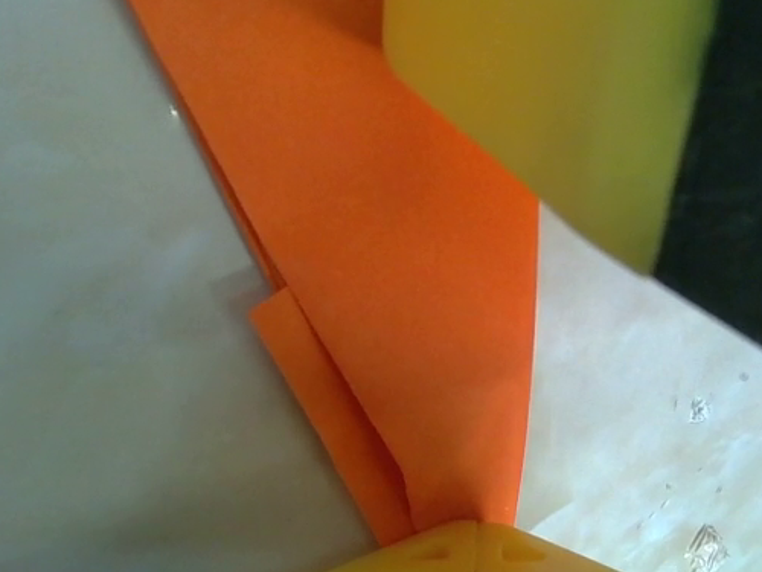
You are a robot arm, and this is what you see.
finger alignment to the orange sheet at (397, 235) (inches; use signs: + is right and down) ... (+0, -2)
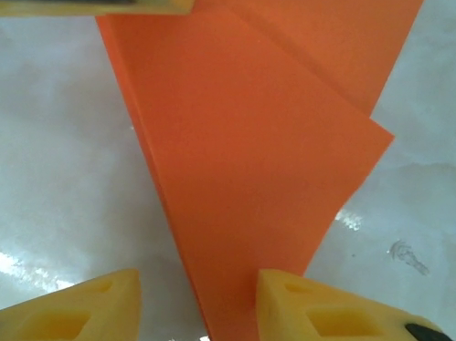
finger alignment to the orange sheet at (257, 151) (inches; use signs: + is right and down) ... (+1, -1)
